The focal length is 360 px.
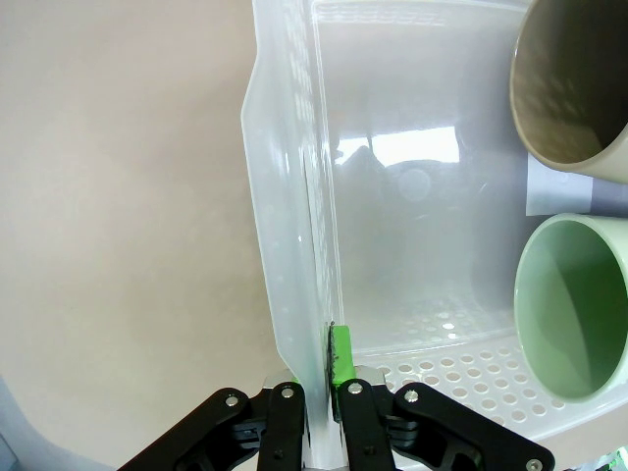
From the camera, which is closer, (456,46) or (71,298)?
(456,46)

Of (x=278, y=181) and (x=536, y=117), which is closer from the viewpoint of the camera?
(x=278, y=181)

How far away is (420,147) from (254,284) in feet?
0.39

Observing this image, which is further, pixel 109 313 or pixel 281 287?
pixel 109 313

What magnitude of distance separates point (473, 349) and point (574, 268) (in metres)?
0.08

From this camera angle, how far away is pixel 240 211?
0.19 metres

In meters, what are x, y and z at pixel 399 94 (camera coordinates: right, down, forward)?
(0.044, -0.075, 0.168)

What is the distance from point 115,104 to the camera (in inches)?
6.92

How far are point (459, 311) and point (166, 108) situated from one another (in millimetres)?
210

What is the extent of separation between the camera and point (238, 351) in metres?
0.22

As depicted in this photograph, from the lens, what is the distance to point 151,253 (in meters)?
0.20

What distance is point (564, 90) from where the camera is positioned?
0.487 ft

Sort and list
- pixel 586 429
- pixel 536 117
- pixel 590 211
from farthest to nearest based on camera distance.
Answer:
pixel 586 429 → pixel 590 211 → pixel 536 117

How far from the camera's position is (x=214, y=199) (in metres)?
0.19

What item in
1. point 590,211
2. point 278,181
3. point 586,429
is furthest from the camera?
point 586,429

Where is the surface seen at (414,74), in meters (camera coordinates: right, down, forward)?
(0.052, -0.086, 0.164)

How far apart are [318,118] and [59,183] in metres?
0.18

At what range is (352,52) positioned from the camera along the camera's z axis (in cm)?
16.3

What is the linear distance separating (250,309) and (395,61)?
16.2cm

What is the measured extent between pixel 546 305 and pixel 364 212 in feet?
0.42

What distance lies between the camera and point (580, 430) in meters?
0.23

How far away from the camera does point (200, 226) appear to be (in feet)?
0.64

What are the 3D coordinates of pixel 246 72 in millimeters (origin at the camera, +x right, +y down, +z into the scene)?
(-34, -86, 165)
